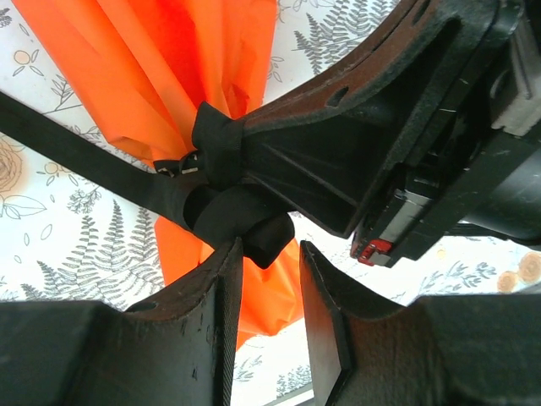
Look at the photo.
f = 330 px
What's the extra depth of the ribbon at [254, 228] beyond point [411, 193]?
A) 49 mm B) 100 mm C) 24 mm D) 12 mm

A

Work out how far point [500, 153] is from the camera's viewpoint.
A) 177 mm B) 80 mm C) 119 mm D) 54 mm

B

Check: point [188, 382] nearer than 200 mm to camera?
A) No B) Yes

B

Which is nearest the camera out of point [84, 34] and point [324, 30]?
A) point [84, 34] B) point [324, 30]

A

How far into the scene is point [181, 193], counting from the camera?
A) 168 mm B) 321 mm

A

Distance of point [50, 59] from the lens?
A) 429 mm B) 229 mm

B

